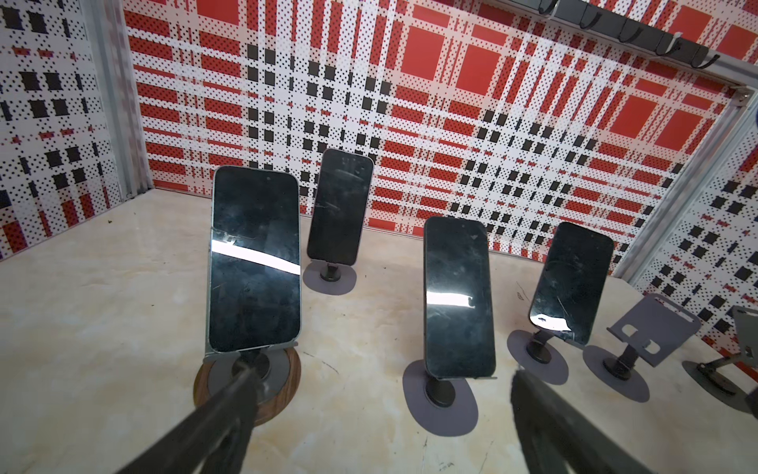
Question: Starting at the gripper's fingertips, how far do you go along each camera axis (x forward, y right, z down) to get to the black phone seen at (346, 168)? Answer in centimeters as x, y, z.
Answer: (26.8, -5.1, -13.4)

